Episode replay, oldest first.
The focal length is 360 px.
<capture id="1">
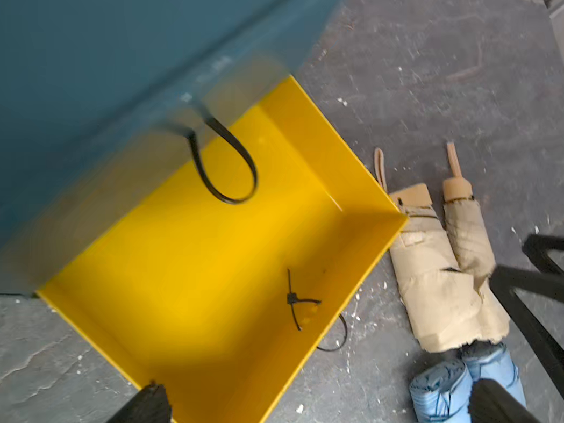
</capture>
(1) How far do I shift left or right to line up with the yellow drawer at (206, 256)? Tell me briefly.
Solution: 81 millimetres left, roughly.
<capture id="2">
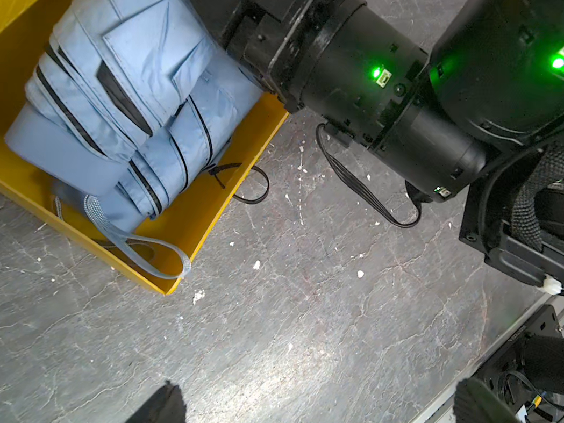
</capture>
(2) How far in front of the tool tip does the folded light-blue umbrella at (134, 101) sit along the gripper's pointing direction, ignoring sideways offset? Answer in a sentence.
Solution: It's 119 millimetres.
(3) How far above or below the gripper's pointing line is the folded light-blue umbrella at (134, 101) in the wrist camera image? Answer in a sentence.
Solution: Moving 49 millimetres up aligns it.
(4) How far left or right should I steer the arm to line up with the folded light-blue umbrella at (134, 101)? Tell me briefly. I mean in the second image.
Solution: Estimate: 92 millimetres left.
